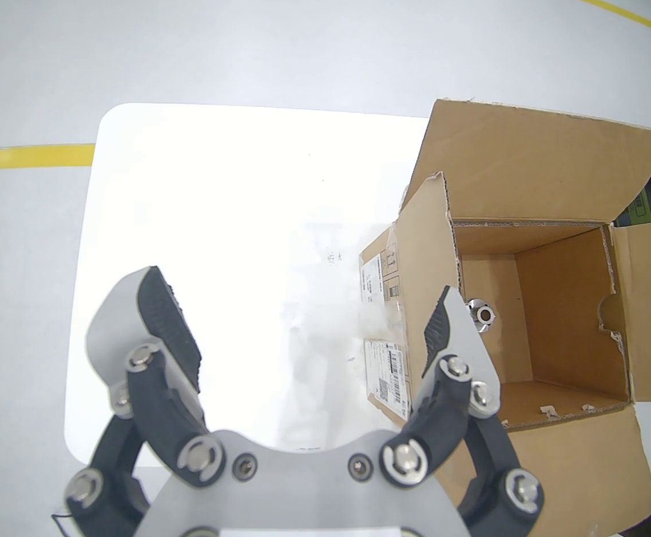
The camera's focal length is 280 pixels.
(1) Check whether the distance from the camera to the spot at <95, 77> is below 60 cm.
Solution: no
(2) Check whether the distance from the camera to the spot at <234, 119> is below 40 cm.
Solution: no
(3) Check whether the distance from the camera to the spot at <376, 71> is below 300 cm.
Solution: yes
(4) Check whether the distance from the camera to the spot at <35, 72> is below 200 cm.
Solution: yes
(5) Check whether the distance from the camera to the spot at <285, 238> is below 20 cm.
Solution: no
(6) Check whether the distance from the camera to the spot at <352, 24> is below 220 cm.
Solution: yes
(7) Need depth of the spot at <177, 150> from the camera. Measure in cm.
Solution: 45.1 cm
